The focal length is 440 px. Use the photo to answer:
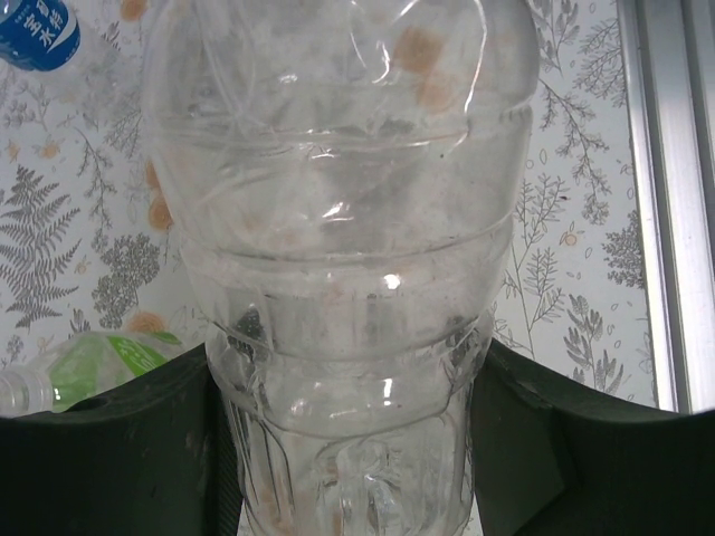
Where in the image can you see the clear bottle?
[336,223]

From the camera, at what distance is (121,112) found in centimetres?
40.5

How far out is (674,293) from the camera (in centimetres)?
28.8

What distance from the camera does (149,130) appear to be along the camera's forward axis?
1.266ft

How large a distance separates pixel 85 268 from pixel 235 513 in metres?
0.349

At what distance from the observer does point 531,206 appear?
0.315 metres

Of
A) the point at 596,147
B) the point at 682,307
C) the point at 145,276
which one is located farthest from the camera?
the point at 145,276

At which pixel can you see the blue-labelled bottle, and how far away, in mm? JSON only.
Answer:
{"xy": [39, 27], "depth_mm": 307}

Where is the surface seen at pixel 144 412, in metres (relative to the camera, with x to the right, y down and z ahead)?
(-0.034, 0.023, 0.070)

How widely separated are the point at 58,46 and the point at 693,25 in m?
0.463

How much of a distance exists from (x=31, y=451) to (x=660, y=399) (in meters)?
0.337

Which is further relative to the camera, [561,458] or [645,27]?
[645,27]

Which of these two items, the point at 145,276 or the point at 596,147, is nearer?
the point at 596,147

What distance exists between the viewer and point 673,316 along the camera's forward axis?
0.940ft

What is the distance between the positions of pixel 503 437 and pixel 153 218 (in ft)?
1.195

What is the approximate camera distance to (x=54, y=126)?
0.419 meters

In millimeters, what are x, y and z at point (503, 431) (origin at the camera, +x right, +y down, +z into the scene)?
(31, 33, 90)

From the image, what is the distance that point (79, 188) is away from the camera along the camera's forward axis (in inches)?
15.81

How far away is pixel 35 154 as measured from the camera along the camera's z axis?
419mm
